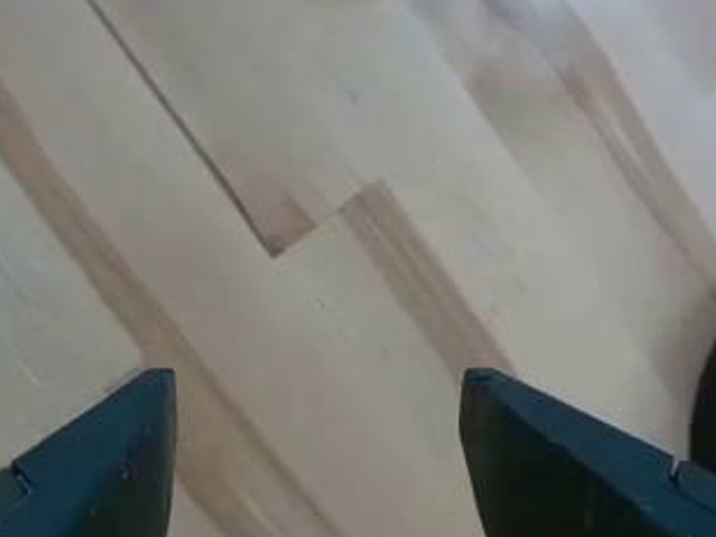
**Out of pixel (x=279, y=487) and pixel (x=33, y=457), which one is the farther away?**
Pixel (x=279, y=487)

**Checking: how far is pixel (x=110, y=471) from my camera right now?**
Roughly 7.1 cm

**How far back from the lens is pixel (x=177, y=79)?**
Roughly 20.2 cm

**Less than 26 cm from the camera: is that where pixel (x=179, y=156) is?**
Yep

**Depth-wise, pixel (x=304, y=237) or pixel (x=24, y=262): which comes first?**
Pixel (x=24, y=262)

